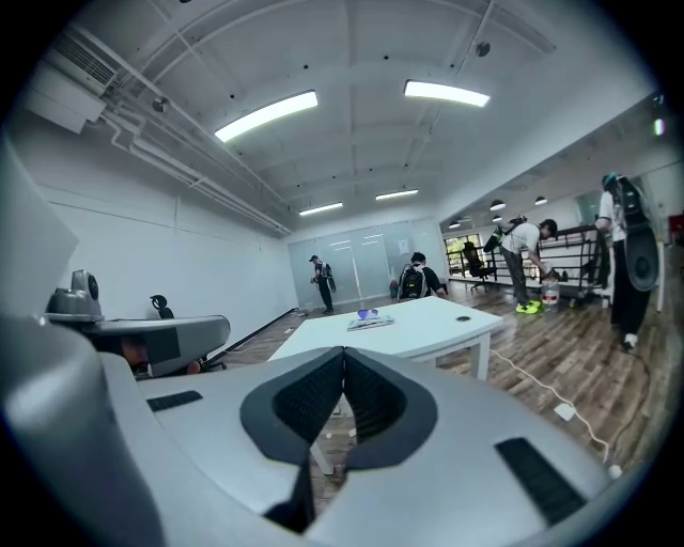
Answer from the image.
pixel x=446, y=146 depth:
310.9 cm
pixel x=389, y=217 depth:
520.2 cm
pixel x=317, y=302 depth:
539.8 cm
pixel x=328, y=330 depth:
80.1 cm
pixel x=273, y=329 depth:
344.0 cm
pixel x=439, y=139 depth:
288.0 cm
